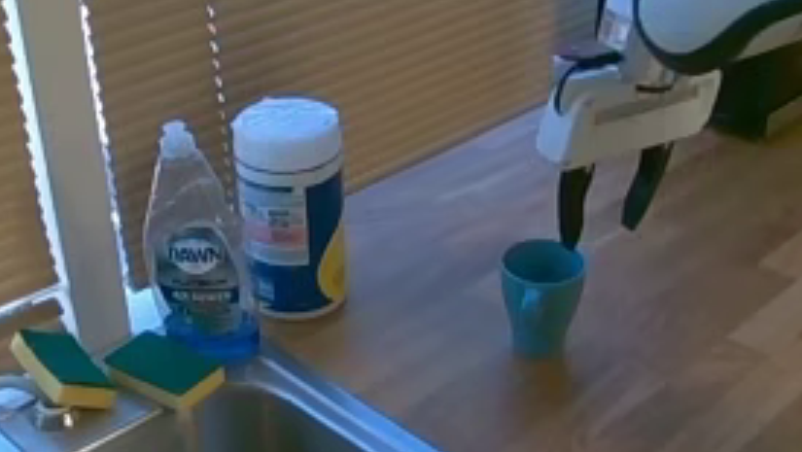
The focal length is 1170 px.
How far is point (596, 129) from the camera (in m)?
1.00
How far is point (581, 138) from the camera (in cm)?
99.1
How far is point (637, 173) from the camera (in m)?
1.11
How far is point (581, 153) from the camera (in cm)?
100.0
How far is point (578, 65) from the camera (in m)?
0.96
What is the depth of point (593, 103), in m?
0.98
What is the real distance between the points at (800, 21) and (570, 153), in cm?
21.0
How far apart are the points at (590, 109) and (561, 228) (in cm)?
14.1
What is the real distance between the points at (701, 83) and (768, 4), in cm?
26.7
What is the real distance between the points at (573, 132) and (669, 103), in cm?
12.1
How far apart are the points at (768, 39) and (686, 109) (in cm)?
20.0
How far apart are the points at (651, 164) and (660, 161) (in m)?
0.009
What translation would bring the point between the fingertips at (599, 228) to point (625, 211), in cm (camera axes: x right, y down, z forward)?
3.0, -1.7, 2.3
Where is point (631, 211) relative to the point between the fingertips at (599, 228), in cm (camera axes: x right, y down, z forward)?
3.4, -1.7, 1.7
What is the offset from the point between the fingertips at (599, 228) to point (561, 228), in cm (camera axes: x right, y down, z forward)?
-4.0, 0.0, -3.0
